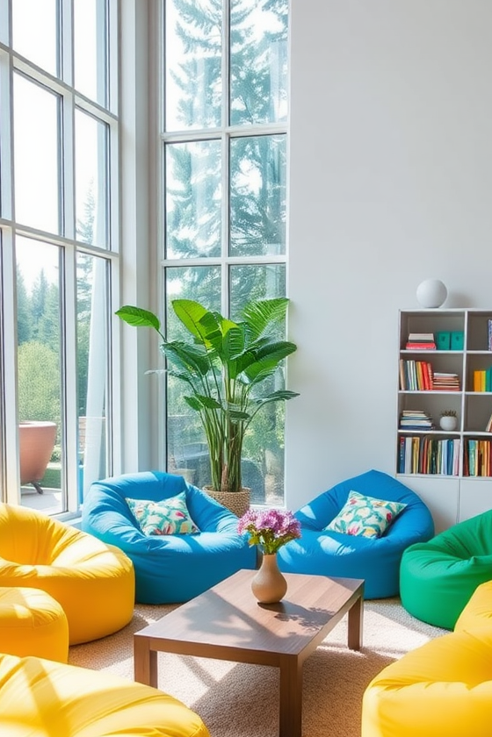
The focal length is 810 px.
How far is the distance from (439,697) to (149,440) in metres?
4.90

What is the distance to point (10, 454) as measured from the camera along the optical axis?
17.3ft

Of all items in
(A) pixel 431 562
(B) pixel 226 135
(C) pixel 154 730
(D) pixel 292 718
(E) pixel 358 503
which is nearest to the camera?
(C) pixel 154 730

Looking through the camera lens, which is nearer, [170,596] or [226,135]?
[170,596]

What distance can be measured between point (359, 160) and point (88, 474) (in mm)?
3162

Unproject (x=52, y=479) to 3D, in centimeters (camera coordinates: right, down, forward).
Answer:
(-140, 81, 585)

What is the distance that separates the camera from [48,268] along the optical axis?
19.3 feet

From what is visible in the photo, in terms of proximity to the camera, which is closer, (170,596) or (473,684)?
(473,684)

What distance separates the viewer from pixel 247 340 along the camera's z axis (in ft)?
20.1

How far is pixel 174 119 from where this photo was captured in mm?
7046

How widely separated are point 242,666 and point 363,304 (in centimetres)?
321

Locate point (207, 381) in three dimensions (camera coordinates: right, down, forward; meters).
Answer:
(-0.31, 0.11, 6.62)

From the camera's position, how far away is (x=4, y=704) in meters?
2.49

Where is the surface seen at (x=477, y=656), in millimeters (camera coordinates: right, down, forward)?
(800, 996, 2679)

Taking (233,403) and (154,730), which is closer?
(154,730)

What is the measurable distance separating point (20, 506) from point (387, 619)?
7.60 ft

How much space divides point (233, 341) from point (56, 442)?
4.84 feet

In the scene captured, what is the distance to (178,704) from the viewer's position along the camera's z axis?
7.82 feet

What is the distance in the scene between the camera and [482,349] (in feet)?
19.2

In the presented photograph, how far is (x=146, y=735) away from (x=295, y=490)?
426 centimetres

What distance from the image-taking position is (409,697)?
7.52ft

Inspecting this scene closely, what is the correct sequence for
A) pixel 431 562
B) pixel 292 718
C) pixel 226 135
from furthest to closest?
1. pixel 226 135
2. pixel 431 562
3. pixel 292 718

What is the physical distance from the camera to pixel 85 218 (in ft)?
21.0
